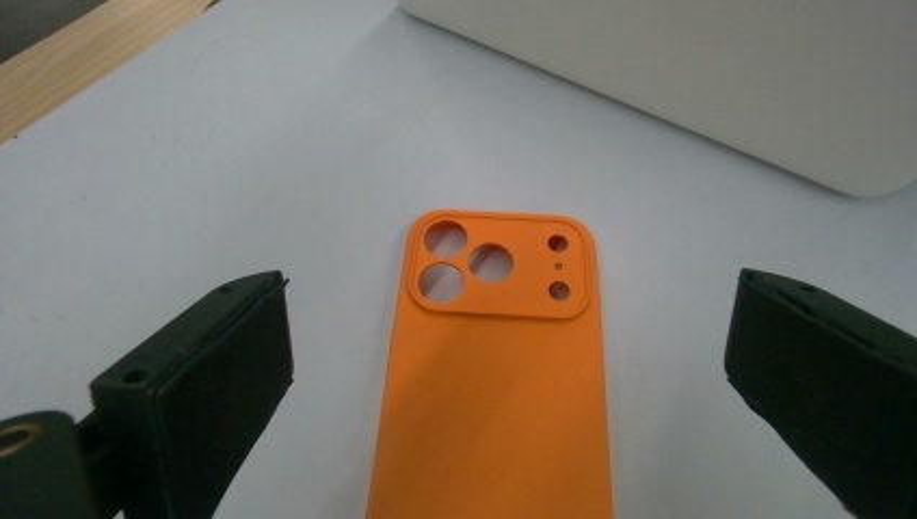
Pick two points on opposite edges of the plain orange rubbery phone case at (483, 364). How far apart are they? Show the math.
Physical size ~ 7.4 cm
Edges: (388, 364), (602, 364)
Size in the image = 602 - 388 = 214 px
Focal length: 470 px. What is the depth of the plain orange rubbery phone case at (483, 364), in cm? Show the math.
Distance from the camera = focal length * physical size / size in the image = 470 * 7.4 / 214 = 16.3 cm
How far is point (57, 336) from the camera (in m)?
0.185
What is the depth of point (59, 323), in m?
0.187
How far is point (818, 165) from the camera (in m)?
0.195
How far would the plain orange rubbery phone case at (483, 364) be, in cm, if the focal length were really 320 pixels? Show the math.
Distance from the camera = focal length * physical size / size in the image = 320 * 7.4 / 214 = 11.1 cm
